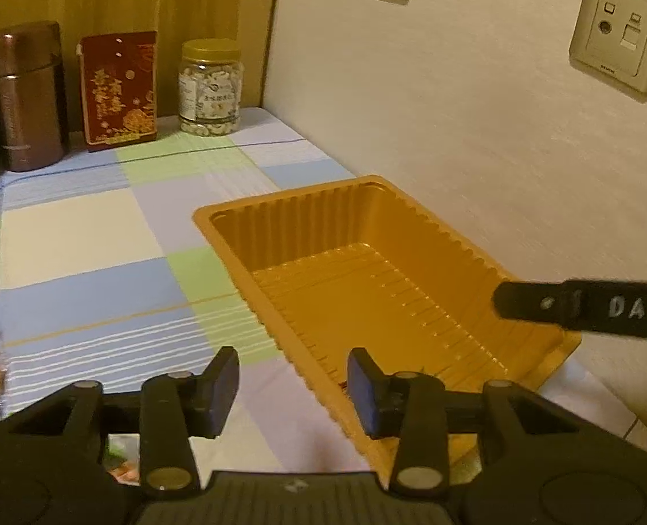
As the crow flies, point x=385, y=322 to the checked cloth at x=77, y=245 is 304 mm.
The camera sees point x=599, y=89 at a depth of 288 mm.
In the real scene, point x=211, y=15 and point x=591, y=397 are separated by 718 mm, point to point.
